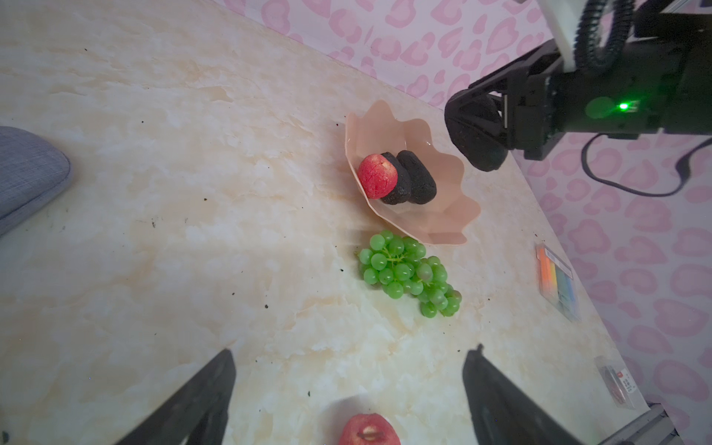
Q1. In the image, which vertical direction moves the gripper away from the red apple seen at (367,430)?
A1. up

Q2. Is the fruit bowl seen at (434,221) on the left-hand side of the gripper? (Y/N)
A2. N

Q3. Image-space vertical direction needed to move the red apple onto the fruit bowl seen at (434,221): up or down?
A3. up

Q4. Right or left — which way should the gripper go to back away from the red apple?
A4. left

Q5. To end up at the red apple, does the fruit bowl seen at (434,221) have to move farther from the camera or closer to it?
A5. closer

